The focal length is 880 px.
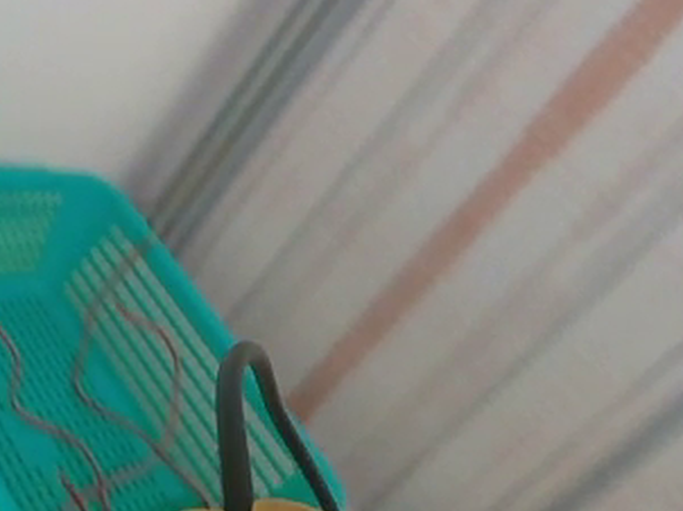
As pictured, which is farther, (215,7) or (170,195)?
(170,195)

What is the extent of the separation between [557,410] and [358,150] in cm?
29.3

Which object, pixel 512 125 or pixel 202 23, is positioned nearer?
pixel 512 125

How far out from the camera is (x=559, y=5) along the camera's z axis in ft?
2.464

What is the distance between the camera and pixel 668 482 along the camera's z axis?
0.735 m

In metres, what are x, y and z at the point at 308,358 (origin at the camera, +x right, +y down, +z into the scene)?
(-0.035, 0.102, 0.891)

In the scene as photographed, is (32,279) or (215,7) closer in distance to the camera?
(32,279)

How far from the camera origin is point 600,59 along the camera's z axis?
738 millimetres

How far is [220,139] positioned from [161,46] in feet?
0.382

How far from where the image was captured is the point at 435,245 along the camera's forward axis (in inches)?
32.20

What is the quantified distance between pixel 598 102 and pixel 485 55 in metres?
0.105

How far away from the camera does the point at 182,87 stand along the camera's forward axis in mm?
920

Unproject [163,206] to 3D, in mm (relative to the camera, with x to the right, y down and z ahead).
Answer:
(-196, -54, 954)

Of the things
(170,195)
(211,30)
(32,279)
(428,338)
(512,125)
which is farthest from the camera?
(170,195)

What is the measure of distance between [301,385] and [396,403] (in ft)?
0.344

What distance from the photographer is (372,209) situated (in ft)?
2.777

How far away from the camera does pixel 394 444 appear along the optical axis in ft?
2.789

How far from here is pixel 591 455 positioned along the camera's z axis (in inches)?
30.05

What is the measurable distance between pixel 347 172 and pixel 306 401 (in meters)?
0.233

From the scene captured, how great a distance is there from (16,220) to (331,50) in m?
0.349

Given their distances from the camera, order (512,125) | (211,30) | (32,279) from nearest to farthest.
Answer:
(32,279), (512,125), (211,30)

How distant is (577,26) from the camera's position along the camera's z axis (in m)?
0.745

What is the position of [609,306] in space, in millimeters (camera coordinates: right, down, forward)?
(215, 40, 749)
